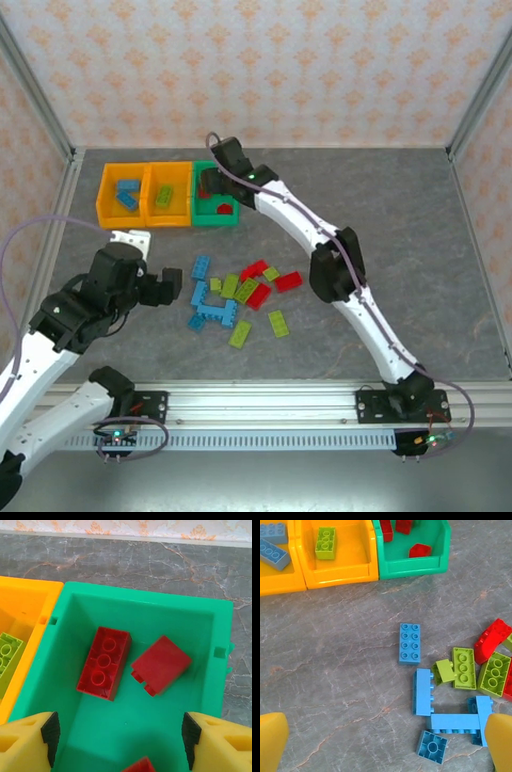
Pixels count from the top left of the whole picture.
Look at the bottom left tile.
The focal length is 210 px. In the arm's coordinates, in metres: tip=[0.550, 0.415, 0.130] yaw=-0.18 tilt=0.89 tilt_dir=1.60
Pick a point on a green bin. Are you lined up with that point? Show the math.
Green bin: at (212, 678)
Where the gripper would land if lowered straight down: (147, 727)
Offset right in the image ≈ 0.047 m
Offset up in the image ≈ 0.023 m
Image right, in the arm's axes = (cos(yaw), sin(yaw)) = (cos(-0.18), sin(-0.18)) = (0.984, -0.179)
Image up, in the arm's axes = (-sin(yaw), cos(yaw)) = (0.179, 0.984)
Move = offset right × image right + offset up × image up = 0.047 × (0.984, -0.179) + 0.023 × (0.179, 0.984) = (0.050, 0.014) m
Goal = tip + move = (0.550, 0.415) + (0.050, 0.014) = (0.600, 0.429) m
Distance to move = √(0.050² + 0.014²) = 0.052 m
Lined up (within 0.02 m)? 0.052 ≥ 0.02, so no
